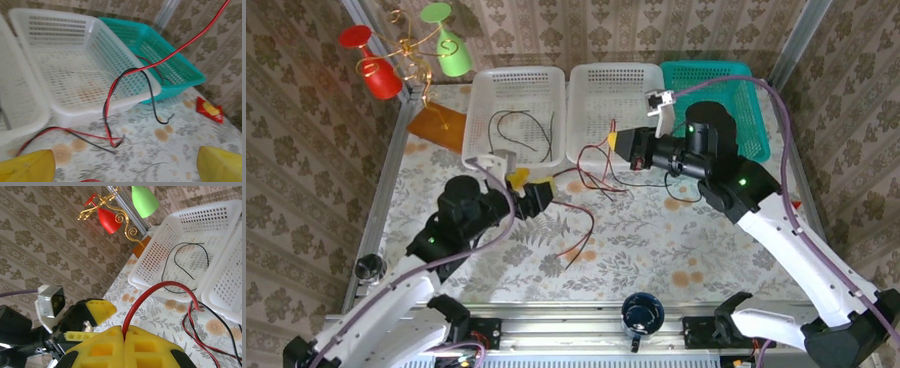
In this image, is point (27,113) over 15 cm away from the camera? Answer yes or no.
yes
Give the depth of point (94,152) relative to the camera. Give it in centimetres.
36.6
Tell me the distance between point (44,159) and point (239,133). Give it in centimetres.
72.4
